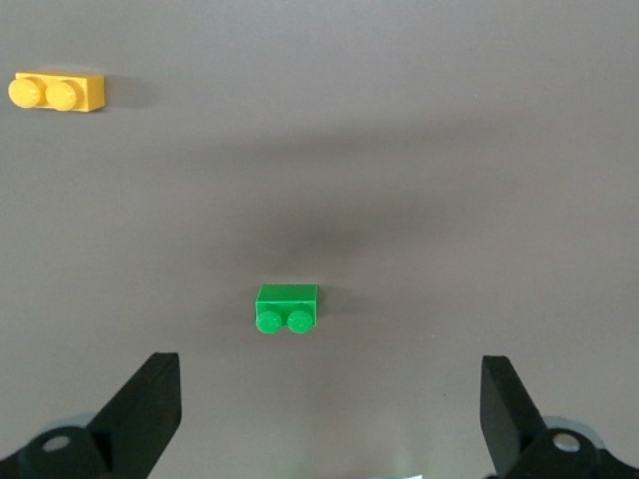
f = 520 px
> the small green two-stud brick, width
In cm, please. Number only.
4
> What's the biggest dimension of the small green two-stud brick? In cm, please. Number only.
6
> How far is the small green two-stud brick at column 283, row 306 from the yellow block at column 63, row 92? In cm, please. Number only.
29
